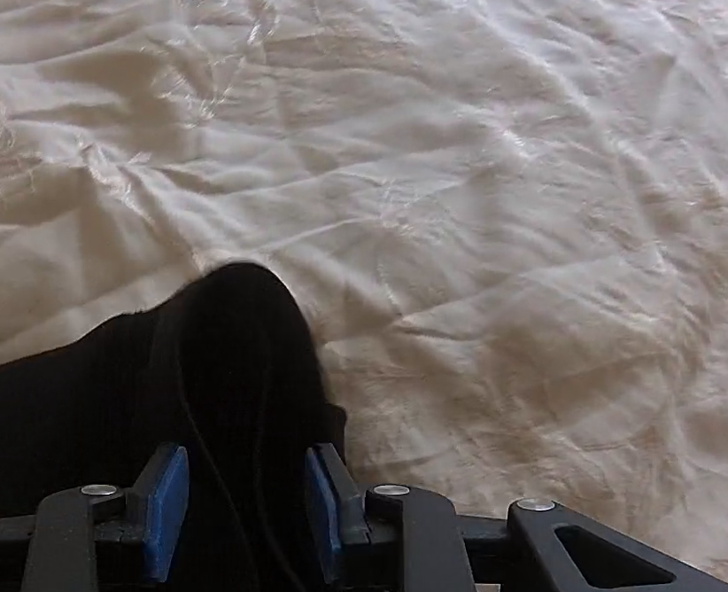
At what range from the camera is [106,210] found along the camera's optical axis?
265 mm

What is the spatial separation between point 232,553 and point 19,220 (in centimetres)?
19.1

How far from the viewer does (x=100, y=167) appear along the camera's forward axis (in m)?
0.28

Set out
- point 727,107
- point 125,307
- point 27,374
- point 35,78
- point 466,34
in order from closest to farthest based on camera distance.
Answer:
point 27,374 → point 125,307 → point 35,78 → point 466,34 → point 727,107

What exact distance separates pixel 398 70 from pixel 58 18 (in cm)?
19.8

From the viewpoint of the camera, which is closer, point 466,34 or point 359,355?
point 359,355

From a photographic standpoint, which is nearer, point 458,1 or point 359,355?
point 359,355

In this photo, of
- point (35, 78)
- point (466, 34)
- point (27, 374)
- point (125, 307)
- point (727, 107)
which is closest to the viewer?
point (27, 374)

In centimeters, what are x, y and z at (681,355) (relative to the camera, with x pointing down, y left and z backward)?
(2.9, -16.7, -31.5)

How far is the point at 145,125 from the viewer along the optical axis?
1.000ft

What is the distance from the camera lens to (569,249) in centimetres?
32.1

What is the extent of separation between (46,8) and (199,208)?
0.570ft

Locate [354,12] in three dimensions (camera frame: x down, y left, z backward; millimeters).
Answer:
(-172, 1, -375)

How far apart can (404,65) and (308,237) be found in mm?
137

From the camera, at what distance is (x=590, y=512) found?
0.855 ft

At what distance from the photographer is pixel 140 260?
260 mm

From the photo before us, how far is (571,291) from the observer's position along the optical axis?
0.30m

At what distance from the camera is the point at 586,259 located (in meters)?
0.32

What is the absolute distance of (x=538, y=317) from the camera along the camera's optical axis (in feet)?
0.96

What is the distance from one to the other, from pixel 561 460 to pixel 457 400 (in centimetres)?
5.4

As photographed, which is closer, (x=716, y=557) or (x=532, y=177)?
(x=716, y=557)

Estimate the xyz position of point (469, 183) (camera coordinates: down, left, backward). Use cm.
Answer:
(-5.6, -5.4, -32.8)

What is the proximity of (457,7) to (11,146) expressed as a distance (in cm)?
29.4
